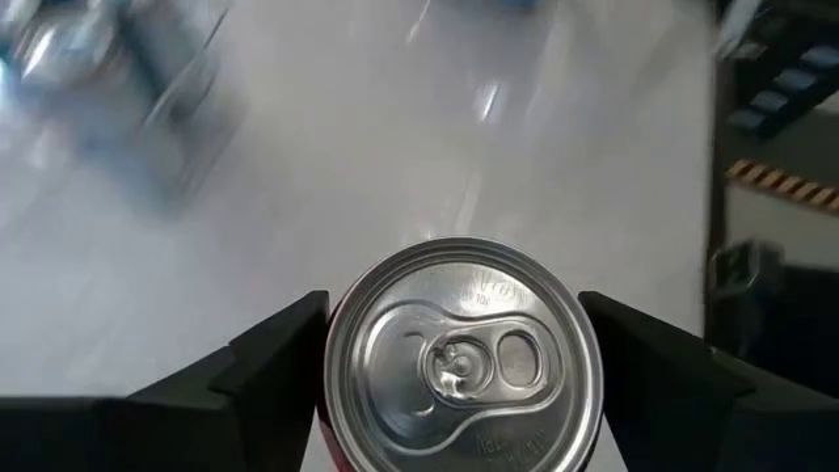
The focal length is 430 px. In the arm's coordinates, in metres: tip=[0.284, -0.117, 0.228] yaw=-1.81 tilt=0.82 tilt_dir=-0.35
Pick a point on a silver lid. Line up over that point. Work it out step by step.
Silver lid: pixel (462, 357)
Where the gripper would land: (462, 313)
Gap right in the picture ≈ -0.004 m
Gap up in the picture ≈ -0.014 m
Picture right, in the arm's axes = (cos(yaw), sin(yaw)) = (cos(-1.81), sin(-1.81)) = (-0.237, -0.972)
Picture up, in the arm's axes = (-sin(yaw), cos(yaw)) = (0.972, -0.237)
Move = gap right × picture right + gap up × picture up = -0.004 × (-0.237, -0.972) + (-0.014) × (0.972, -0.237) = (-0.013, 0.007) m
Target = tip + move = (0.284, -0.117) + (-0.013, 0.007) = (0.271, -0.110) m
Length of the move = √((-0.013)² + 0.007²) = 0.015 m
Already lined up (within 0.02 m)? 0.015 < 0.02, so yes
